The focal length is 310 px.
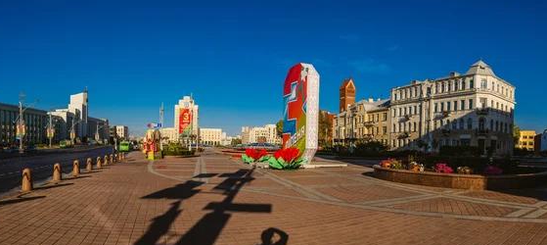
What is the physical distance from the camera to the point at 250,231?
6.15 metres

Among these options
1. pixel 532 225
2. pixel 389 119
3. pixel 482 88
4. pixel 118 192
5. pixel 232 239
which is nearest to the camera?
pixel 232 239

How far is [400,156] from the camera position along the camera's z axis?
37.5 metres

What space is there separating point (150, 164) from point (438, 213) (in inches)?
842

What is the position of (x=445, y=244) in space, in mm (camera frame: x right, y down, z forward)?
(3136, 2217, 5483)

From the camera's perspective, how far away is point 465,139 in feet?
160

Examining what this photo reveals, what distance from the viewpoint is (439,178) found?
41.5ft

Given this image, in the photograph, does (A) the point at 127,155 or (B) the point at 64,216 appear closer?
(B) the point at 64,216

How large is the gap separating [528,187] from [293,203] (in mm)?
10859

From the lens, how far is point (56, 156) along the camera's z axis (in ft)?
119

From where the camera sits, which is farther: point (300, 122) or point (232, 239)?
point (300, 122)

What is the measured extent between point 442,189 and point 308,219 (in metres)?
7.72

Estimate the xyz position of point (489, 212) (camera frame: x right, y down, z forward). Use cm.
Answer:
(576, 238, 799)

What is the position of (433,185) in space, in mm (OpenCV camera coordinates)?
(6833, 2688, 12841)

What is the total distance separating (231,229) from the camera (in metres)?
6.23

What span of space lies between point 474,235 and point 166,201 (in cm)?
773

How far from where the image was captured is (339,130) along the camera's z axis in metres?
74.0

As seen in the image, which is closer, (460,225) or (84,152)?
(460,225)

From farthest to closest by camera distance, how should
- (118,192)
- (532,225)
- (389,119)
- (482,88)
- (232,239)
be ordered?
(389,119)
(482,88)
(118,192)
(532,225)
(232,239)

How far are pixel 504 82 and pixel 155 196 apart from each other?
6135 cm

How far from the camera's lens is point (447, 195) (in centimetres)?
1066

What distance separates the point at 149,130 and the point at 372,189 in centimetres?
2724

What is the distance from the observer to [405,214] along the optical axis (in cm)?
779
